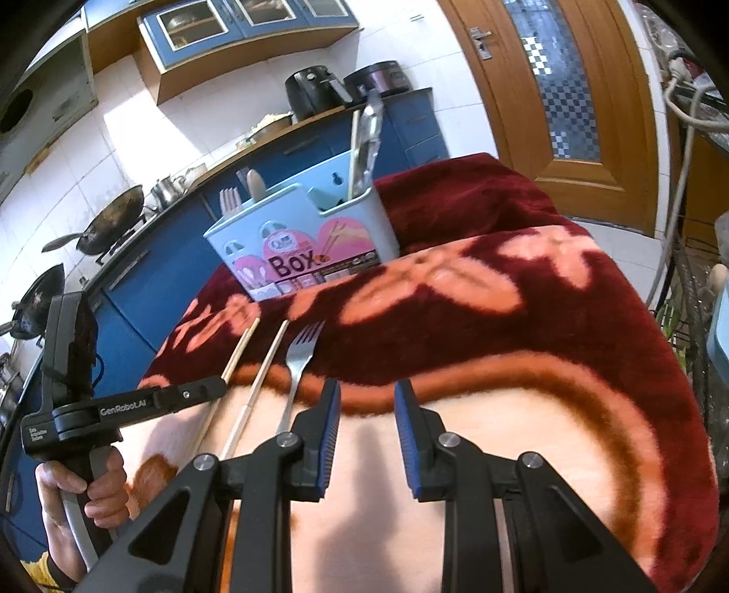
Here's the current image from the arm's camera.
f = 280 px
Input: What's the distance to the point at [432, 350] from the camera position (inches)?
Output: Seen from the camera, the point at [432, 350] lies at a depth of 6.5 inches.
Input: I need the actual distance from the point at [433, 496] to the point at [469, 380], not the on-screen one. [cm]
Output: As the crow flies, the point at [433, 496] to the point at [469, 380] is 8.3 centimeters.
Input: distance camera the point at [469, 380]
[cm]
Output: Seen from the camera, the point at [469, 380] lies at a depth of 14.0 centimeters.
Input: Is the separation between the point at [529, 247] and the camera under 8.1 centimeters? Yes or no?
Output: no
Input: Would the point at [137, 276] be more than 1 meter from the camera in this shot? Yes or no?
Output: no
